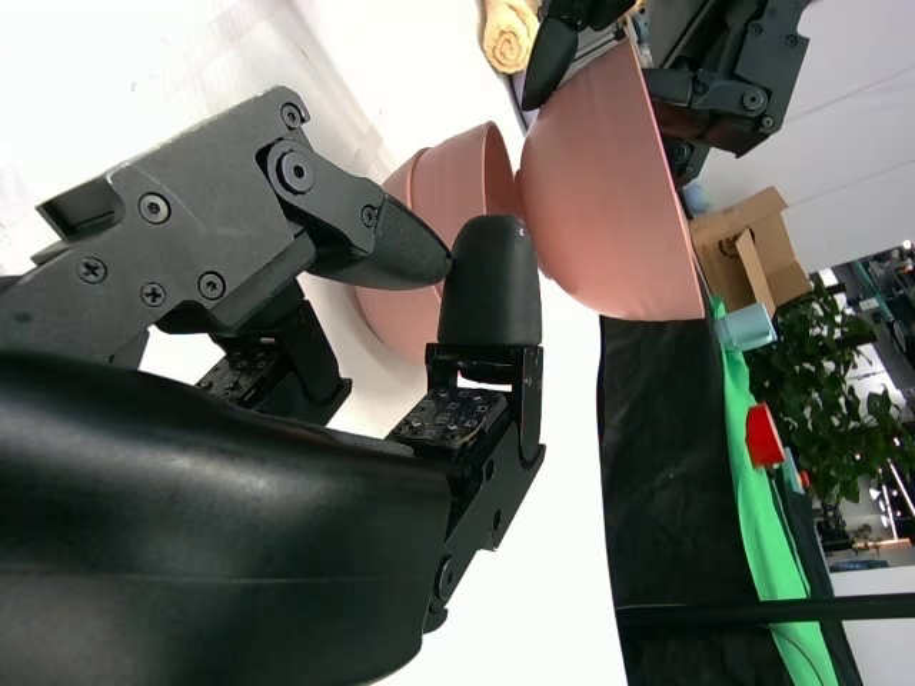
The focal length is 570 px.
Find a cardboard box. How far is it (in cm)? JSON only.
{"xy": [741, 242], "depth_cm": 181.7}
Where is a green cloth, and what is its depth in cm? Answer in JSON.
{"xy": [779, 579], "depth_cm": 76.9}
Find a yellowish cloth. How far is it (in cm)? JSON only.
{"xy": [512, 25], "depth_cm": 58.1}
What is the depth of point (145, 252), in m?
0.068
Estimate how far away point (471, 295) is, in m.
0.133
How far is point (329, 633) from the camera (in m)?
0.070
